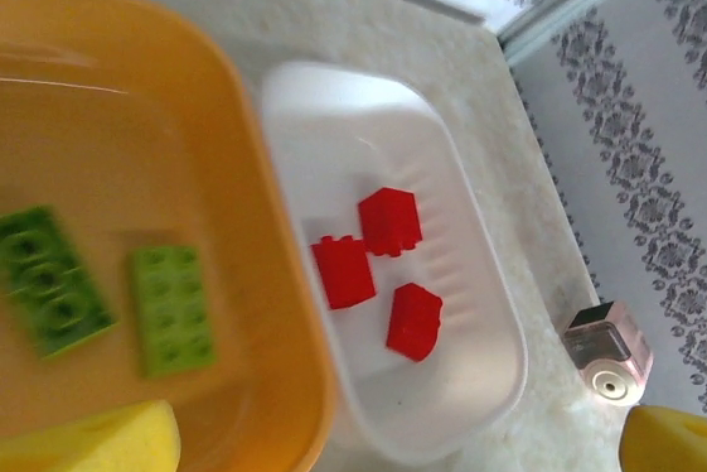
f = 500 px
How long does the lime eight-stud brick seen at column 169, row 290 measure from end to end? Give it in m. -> 0.063m
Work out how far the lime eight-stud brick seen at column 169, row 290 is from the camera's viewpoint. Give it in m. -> 0.243m
